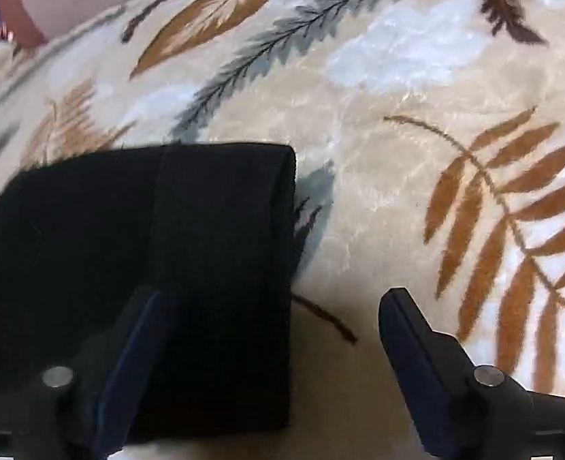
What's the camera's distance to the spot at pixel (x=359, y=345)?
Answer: 7 in
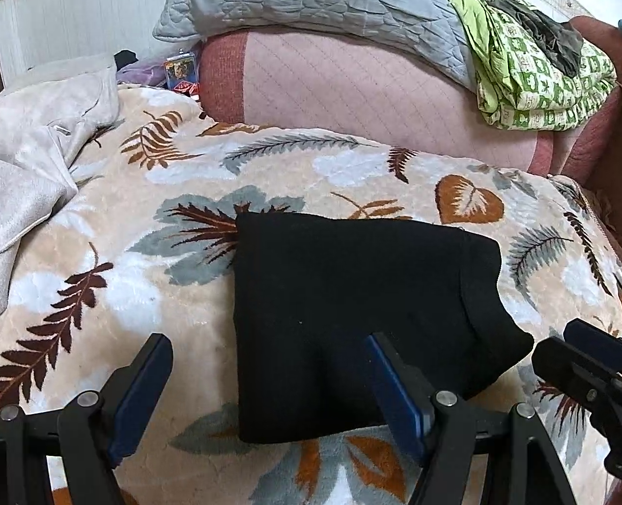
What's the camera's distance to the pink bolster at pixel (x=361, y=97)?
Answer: 19 in
